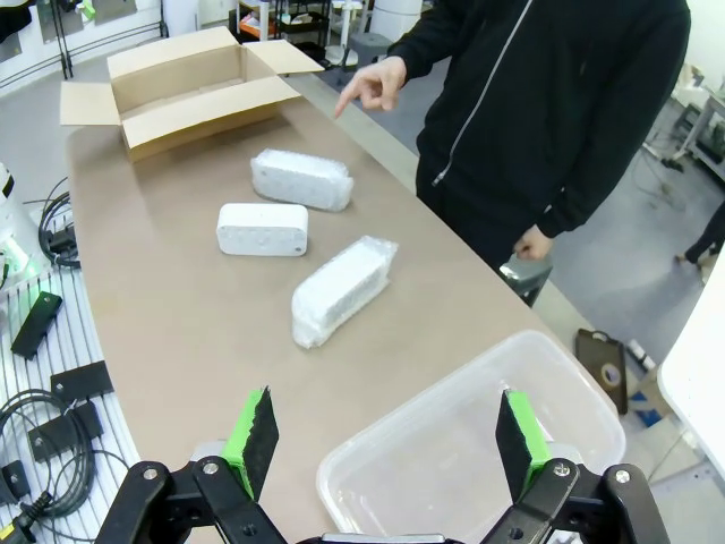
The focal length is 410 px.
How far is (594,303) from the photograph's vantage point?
1902mm

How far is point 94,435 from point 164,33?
4271mm

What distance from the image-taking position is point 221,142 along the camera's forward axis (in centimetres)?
80.5

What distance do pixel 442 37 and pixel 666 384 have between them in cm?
78.5

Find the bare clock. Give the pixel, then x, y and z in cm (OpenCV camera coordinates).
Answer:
(262, 230), at (-14.6, -7.2, 58.2)

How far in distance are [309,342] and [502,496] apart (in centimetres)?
31.8

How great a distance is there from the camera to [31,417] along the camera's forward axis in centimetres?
52.9

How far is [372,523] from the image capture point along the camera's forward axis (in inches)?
16.40

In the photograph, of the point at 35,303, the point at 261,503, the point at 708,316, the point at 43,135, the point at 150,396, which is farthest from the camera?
the point at 43,135

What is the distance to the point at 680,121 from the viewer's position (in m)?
3.466

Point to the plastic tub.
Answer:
(453, 455)

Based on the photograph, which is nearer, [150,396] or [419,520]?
[419,520]

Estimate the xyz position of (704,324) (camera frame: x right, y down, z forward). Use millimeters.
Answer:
(757, 98, 684)

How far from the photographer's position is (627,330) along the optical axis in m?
1.821

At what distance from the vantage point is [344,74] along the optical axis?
2.818 metres

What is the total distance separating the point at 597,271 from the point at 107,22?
458.3 centimetres

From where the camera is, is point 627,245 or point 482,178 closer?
point 482,178

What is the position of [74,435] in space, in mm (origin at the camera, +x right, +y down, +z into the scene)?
(-473, 254, 523)

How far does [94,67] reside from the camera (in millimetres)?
2843
